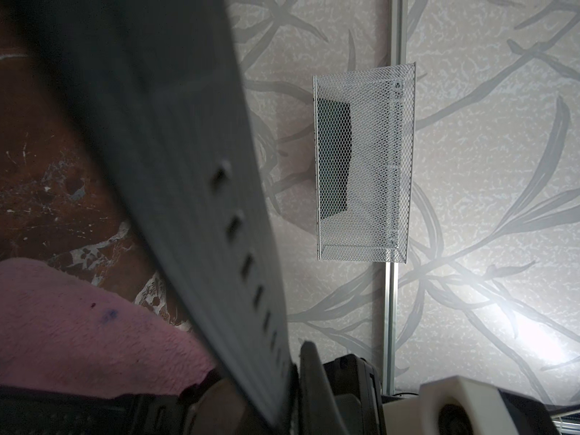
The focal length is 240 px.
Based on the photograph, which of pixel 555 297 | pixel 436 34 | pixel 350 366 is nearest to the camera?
pixel 350 366

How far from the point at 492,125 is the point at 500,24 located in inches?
6.96

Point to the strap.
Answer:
(179, 187)

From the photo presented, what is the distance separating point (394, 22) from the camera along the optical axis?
48.0 cm

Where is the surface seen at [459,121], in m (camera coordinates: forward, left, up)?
(0.519, -0.365, 0.194)

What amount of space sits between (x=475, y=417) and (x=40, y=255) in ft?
0.997

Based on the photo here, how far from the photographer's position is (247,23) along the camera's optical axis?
55.9 cm

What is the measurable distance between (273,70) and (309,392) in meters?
0.623

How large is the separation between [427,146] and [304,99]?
296 mm

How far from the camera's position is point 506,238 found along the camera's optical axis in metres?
0.547

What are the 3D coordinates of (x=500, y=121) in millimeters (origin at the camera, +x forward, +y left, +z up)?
(504, -440, 189)

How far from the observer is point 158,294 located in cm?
33.6

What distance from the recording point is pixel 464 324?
606 mm

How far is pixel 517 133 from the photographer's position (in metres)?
0.503

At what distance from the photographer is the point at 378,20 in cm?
50.7

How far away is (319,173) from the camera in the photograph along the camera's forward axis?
0.481 m

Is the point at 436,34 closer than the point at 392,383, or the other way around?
the point at 436,34

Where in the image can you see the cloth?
(70, 331)

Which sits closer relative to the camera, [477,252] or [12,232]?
[12,232]
